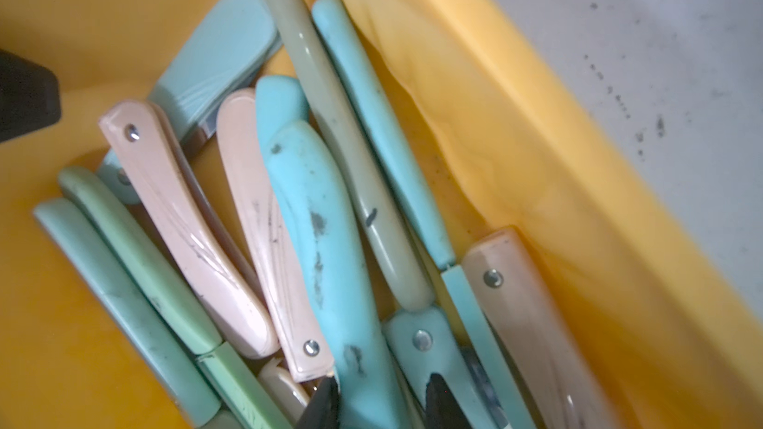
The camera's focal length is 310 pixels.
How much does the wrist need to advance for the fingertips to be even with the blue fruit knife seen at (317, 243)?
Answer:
1 cm.
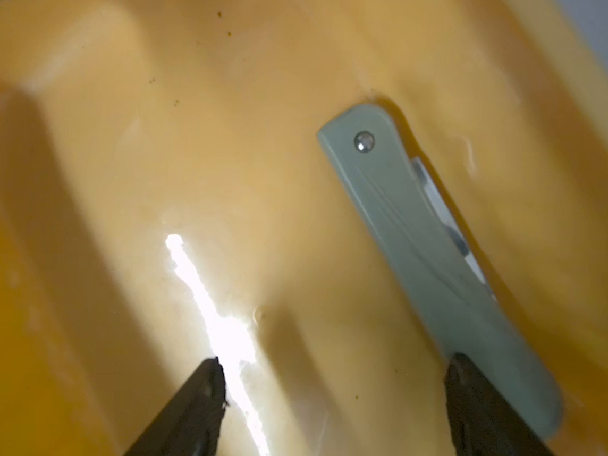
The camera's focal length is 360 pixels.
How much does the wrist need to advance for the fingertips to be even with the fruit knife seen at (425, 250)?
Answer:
2 cm.
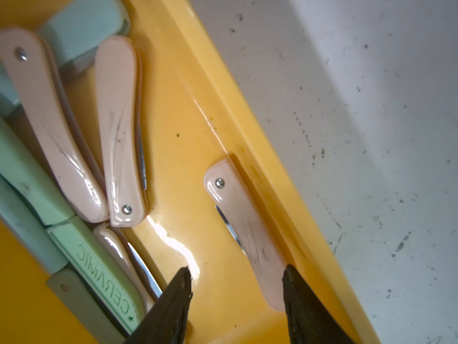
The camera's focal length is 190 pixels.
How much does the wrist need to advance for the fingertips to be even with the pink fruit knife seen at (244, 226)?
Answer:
3 cm.
